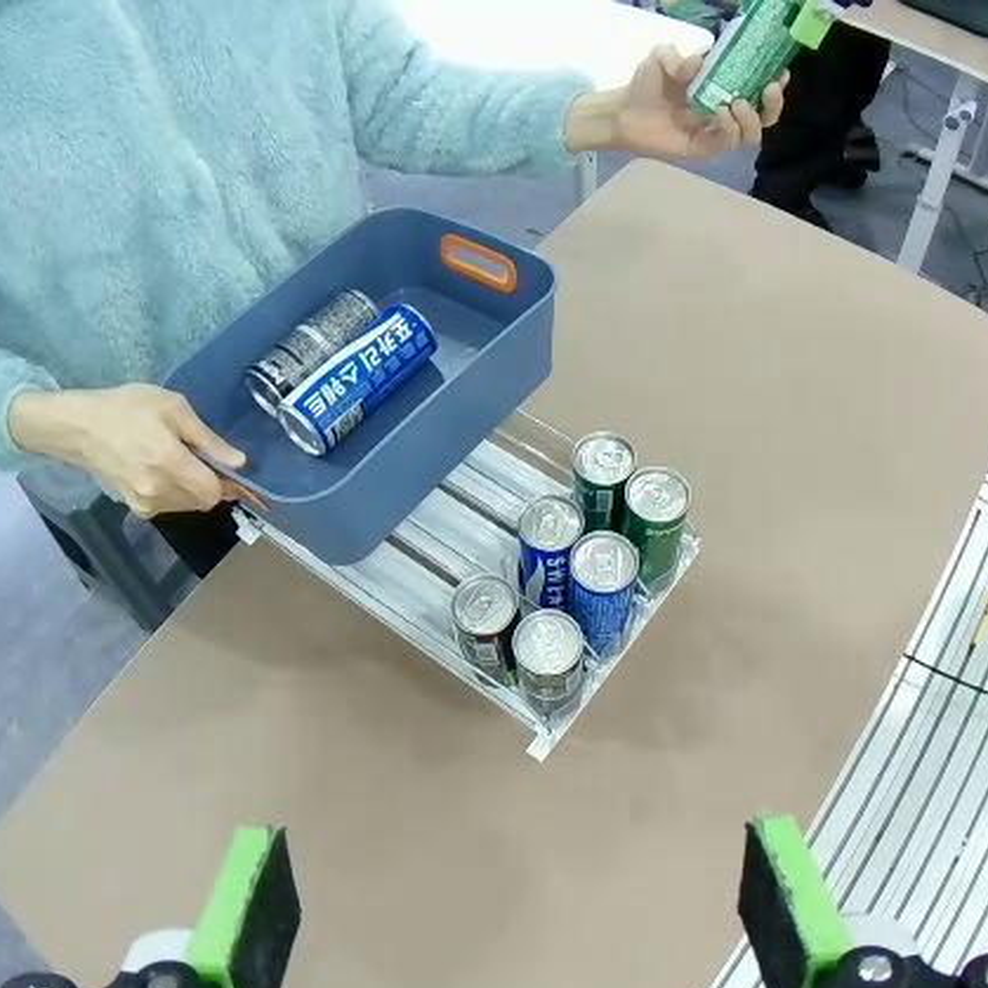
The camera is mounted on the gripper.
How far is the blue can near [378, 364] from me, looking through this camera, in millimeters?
Roughly 624 millimeters.

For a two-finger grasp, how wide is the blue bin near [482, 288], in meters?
0.276 meters or so.

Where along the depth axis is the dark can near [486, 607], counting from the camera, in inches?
About 25.0 inches.

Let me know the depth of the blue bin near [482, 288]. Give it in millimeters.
Somewhere near 684 millimeters.

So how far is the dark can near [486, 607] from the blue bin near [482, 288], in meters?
Roughly 0.268 meters.

